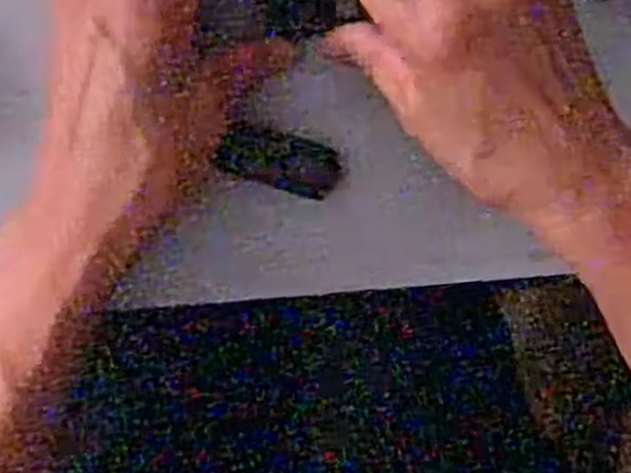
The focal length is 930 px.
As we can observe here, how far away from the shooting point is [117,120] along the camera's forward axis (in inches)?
12.28

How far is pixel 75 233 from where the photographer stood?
0.32m

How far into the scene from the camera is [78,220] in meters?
0.32

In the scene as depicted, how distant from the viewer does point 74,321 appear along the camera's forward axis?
0.33 m

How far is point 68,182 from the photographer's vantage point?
1.052 ft

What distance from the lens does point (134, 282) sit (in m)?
0.34

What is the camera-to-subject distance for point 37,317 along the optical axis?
32.1cm

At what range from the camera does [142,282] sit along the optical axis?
0.34 metres

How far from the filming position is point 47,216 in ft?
1.06
